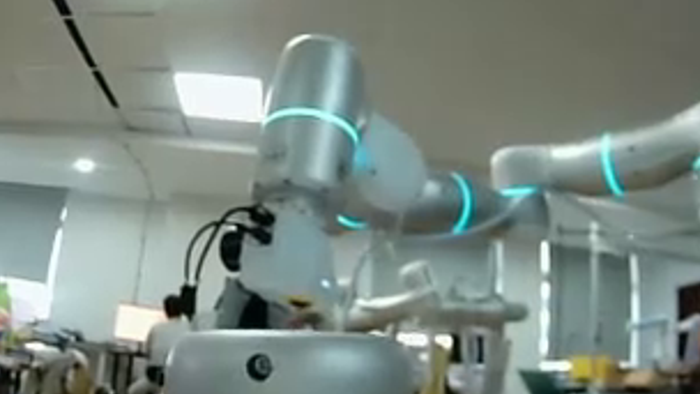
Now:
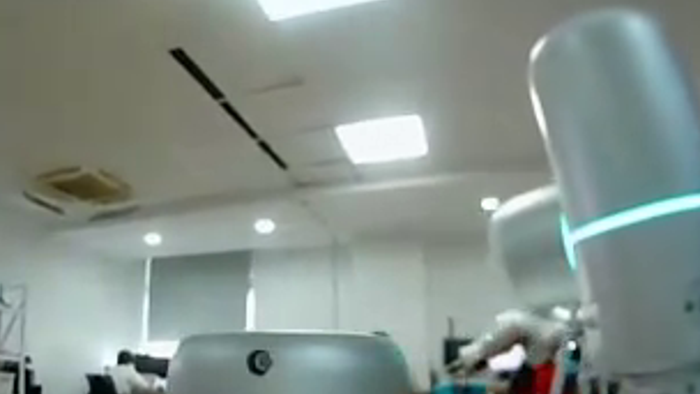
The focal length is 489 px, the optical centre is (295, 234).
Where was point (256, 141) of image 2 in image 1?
[92, 70]
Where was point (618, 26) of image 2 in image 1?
moved
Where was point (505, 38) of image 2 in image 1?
[372, 20]
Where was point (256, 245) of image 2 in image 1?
[74, 184]
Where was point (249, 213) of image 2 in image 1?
[73, 148]
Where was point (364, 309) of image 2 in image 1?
[169, 272]
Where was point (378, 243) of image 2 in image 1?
[195, 206]
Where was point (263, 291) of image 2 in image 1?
[72, 234]
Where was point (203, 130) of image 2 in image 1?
[43, 46]
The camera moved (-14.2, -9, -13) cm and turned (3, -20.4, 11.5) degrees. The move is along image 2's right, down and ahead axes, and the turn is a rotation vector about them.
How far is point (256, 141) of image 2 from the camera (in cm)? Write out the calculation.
In image 1: (92, 70)
Lens distortion: too large to triangulate
Estimated depth ≈ 356.6 cm
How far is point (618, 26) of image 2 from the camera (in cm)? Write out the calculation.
In image 1: it moved, so can't triangulate
Estimated depth ≈ 19.6 cm
